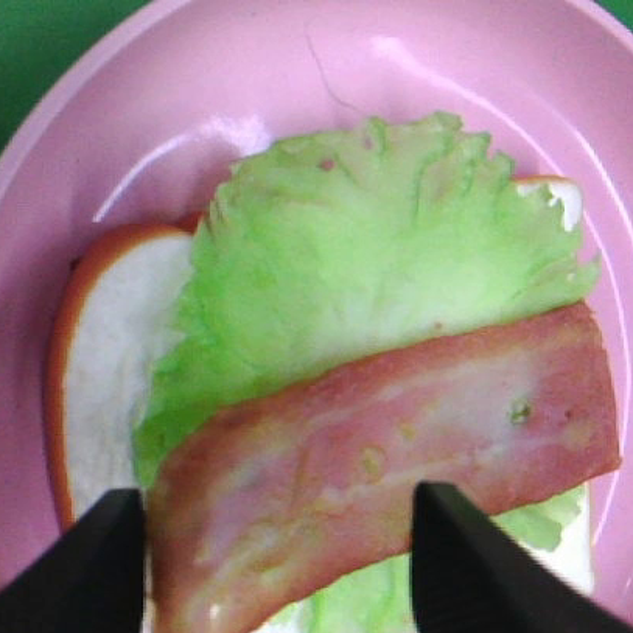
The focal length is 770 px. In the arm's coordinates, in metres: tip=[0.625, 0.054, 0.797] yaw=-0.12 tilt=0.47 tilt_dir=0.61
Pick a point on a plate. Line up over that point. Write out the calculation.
Plate: at (190, 86)
Where the gripper would land: (222, 499)
Error right in the picture ≈ -0.001 m
Error up in the picture ≈ 0.081 m
Picture right, in the arm's axes = (cos(yaw), sin(yaw)) = (cos(-0.12), sin(-0.12)) = (0.993, -0.120)
Picture up, in the arm's axes = (-sin(yaw), cos(yaw)) = (0.120, 0.993)
Move = error right · picture right + error up · picture up = -0.001 · (0.993, -0.120) + 0.081 · (0.120, 0.993) = (0.009, 0.081) m
New position = tip + move = (0.625, 0.054) + (0.009, 0.081) = (0.634, 0.135) m
Length of the move = √(0.009² + 0.081²) = 0.081 m
Already lined up (within 0.02 m)? 0.081 ≥ 0.02, so no
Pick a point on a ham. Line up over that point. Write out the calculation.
Ham: at (286, 493)
Where the gripper would land: (222, 499)
Error right in the picture ≈ 0.014 m
Error up in the picture ≈ -0.001 m
Picture right, in the arm's axes = (cos(yaw), sin(yaw)) = (cos(-0.12), sin(-0.12)) = (0.993, -0.120)
Picture up, in the arm's axes = (-sin(yaw), cos(yaw)) = (0.120, 0.993)
Move = error right · picture right + error up · picture up = 0.014 · (0.993, -0.120) + (-0.001) · (0.120, 0.993) = (0.014, -0.003) m
New position = tip + move = (0.625, 0.054) + (0.014, -0.003) = (0.639, 0.051) m
Length of the move = √(0.014² + (-0.003)²) = 0.014 m
Already lined up (within 0.02 m)? 0.014 < 0.02, so yes
